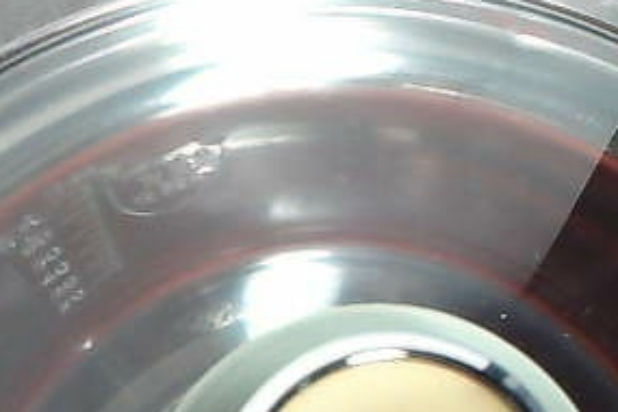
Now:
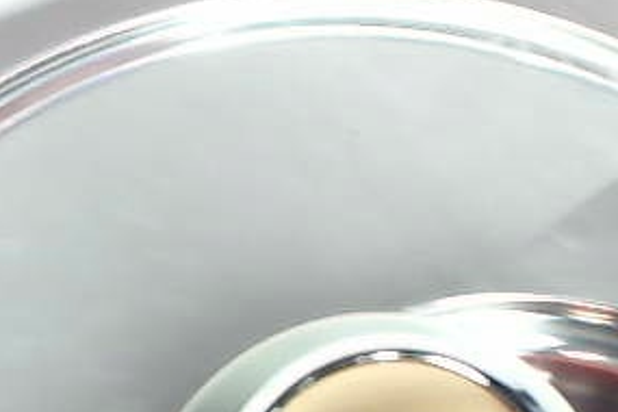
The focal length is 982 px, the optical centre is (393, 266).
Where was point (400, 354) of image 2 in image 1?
moved
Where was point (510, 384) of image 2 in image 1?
moved
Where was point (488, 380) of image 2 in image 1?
moved
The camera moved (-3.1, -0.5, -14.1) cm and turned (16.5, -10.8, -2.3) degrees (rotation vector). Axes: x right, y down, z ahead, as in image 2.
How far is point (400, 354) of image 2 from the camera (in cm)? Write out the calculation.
In image 1: it moved, so can't triangulate
Depth ≈ 11.5 cm
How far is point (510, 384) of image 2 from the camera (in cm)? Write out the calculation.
In image 1: it moved, so can't triangulate
Depth ≈ 11.5 cm
